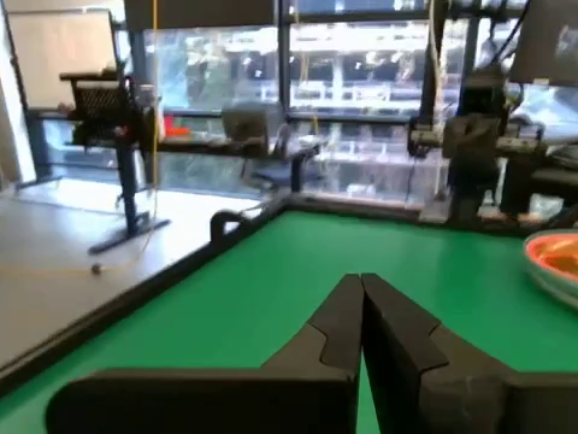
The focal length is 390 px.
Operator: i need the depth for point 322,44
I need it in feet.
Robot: 10 feet
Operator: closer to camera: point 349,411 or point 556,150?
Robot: point 349,411
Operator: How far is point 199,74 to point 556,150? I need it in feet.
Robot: 10 feet
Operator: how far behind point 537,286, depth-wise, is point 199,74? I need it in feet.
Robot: 9 feet
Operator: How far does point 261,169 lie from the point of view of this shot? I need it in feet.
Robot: 10 feet
